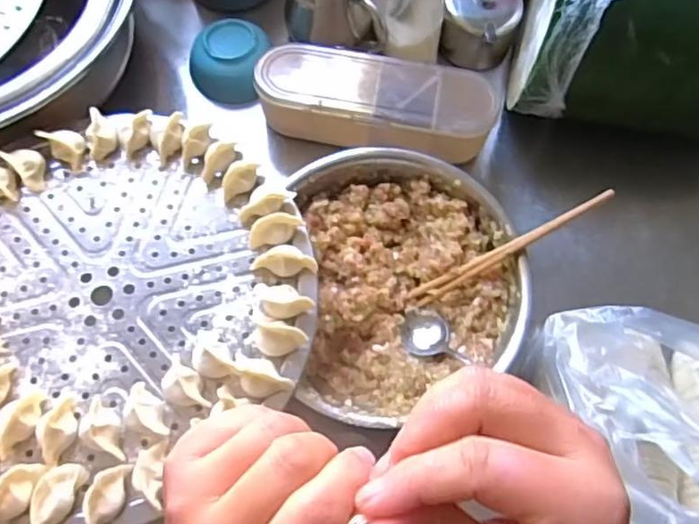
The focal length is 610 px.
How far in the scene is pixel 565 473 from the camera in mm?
195

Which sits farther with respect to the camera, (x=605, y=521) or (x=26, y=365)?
(x=26, y=365)

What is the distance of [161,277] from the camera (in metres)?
0.552

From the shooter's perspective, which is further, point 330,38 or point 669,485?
point 330,38

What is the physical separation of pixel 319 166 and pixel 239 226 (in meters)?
0.100

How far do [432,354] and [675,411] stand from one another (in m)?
0.204

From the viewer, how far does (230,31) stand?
2.316ft

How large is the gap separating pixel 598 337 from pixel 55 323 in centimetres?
47.8

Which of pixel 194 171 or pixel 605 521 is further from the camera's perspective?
pixel 194 171

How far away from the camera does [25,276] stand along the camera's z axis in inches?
21.50

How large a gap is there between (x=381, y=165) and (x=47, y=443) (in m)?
0.376

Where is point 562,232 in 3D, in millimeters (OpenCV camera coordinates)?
(234, -35, 670)

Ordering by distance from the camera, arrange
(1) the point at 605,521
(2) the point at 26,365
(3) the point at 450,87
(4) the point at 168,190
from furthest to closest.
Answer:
(3) the point at 450,87 → (4) the point at 168,190 → (2) the point at 26,365 → (1) the point at 605,521

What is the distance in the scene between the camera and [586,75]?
611 millimetres

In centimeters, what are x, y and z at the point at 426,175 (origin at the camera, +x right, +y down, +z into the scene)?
(7.9, -9.0, 61.8)

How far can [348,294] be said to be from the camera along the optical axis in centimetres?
59.1

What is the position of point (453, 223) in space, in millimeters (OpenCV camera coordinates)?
(103, -40, 602)

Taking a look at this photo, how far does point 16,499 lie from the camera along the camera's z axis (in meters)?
0.467

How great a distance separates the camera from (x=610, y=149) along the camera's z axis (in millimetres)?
723

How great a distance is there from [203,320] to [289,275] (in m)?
0.084

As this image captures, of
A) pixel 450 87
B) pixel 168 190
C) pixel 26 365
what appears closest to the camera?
pixel 26 365

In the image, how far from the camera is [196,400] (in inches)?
19.62

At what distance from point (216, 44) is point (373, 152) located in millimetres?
247
